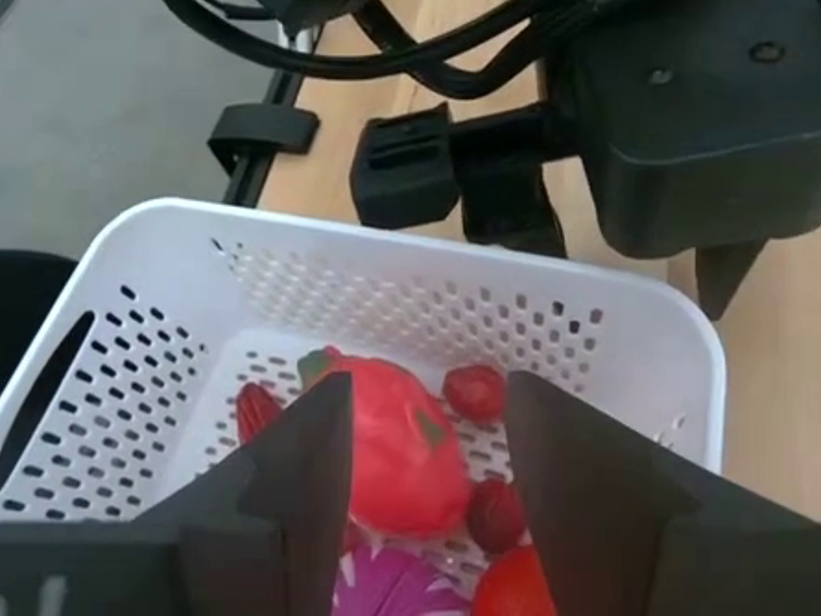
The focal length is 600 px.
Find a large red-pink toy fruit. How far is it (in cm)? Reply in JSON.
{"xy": [395, 445], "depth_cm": 19.2}
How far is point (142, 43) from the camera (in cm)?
177.4
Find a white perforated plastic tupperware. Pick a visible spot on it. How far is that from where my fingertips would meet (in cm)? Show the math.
Where the fingertips would meet: pixel (437, 390), depth ~ 10.9 cm
White perforated plastic tupperware: pixel (166, 367), depth ~ 24.6 cm
Forward = object depth - fingertip depth = 24.6 - 10.9 = 13.7 cm
Right of the fingertips ~ -9.8 cm
Down from the fingertips ~ 1.4 cm
Total distance = sqrt(forward**2 + right**2 + down**2) = sqrt(13.7**2 + (-9.8)**2 + 1.4**2) = 16.9 cm
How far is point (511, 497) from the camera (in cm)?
20.1
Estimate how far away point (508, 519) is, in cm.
19.6
